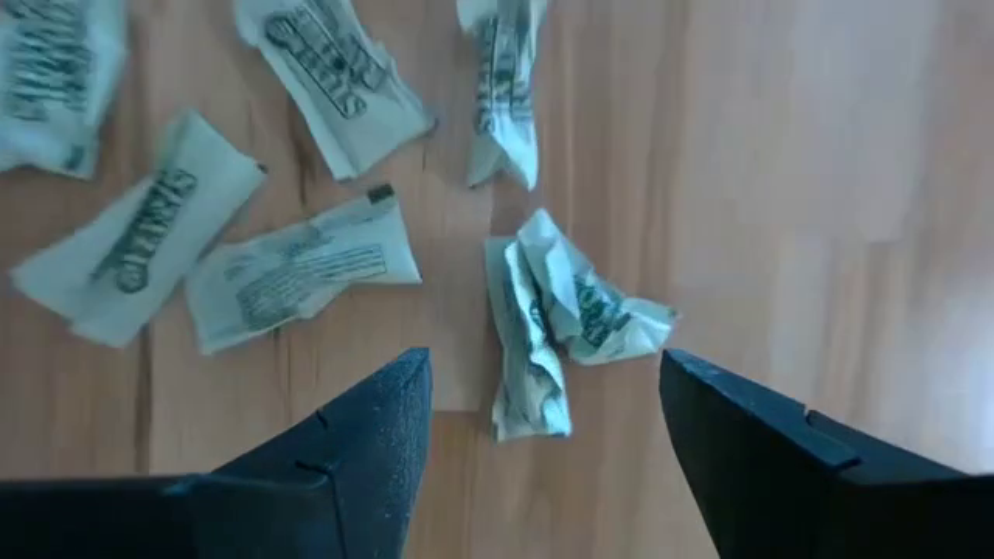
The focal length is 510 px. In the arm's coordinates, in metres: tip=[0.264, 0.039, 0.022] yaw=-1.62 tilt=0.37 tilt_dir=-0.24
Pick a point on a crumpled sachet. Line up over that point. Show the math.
Crumpled sachet: pixel (530, 342)
Spot straight below the gripper: (539, 354)
Error right in the picture: about -0.003 m
Error up in the picture: about 0.004 m
Picture right, in the arm's axes = (cos(yaw), sin(yaw)) = (cos(-1.62), sin(-1.62)) = (-0.049, -0.999)
Picture up, in the arm's axes = (-sin(yaw), cos(yaw)) = (0.999, -0.049)
Move = error right * picture right + error up * picture up = -0.003 * (-0.049, -0.999) + 0.004 * (0.999, -0.049) = (0.004, 0.003) m
New position = tip + move = (0.264, 0.039) + (0.004, 0.003) = (0.268, 0.042) m
Length of the move = sqrt(0.004^2 + 0.003^2) = 0.005 m
Lined up already (within 0.02 m)? 0.005 < 0.02, so yes
